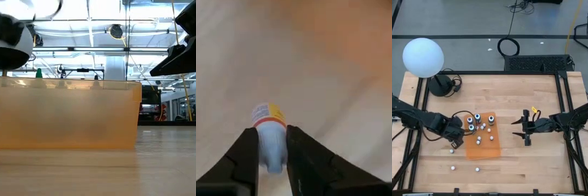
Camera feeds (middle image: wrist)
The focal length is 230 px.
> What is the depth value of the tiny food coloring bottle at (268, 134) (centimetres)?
approx. 9.9 cm
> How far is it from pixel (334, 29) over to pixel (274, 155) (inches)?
approx. 4.7 in
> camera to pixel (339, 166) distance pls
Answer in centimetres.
approx. 7.1 cm
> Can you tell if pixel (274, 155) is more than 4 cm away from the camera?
yes
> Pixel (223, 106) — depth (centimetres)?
approx. 17.4 cm
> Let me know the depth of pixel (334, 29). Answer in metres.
approx. 0.179 m
